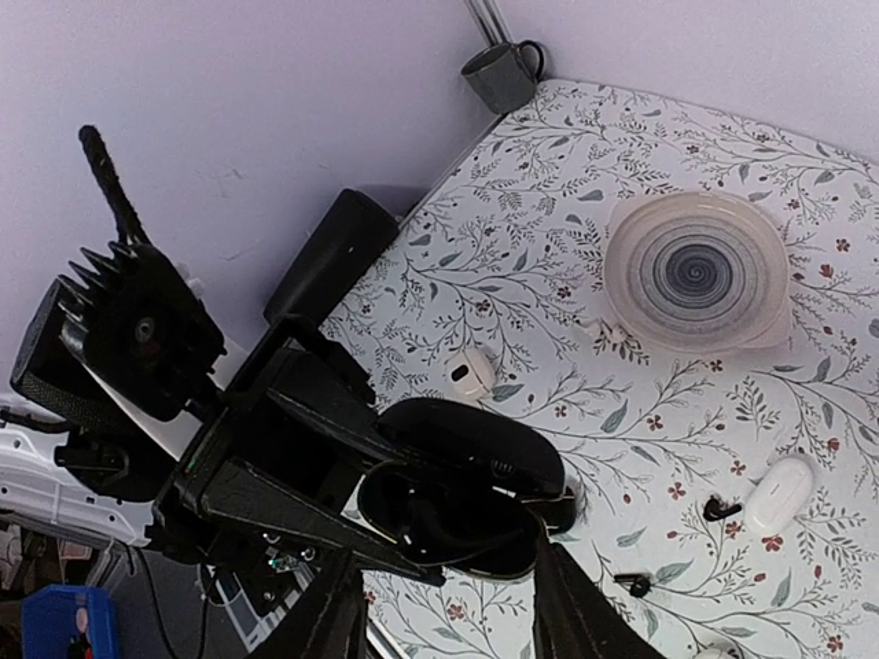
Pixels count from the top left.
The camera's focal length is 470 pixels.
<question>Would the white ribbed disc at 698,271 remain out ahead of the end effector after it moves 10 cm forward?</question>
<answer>Yes.</answer>
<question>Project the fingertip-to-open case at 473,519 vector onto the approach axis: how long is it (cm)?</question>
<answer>1.8 cm.</answer>
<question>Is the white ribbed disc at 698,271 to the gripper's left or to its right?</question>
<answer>Right.</answer>
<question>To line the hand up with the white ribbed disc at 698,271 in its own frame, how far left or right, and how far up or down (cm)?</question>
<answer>Right by 24.5 cm, then down by 3.5 cm.</answer>
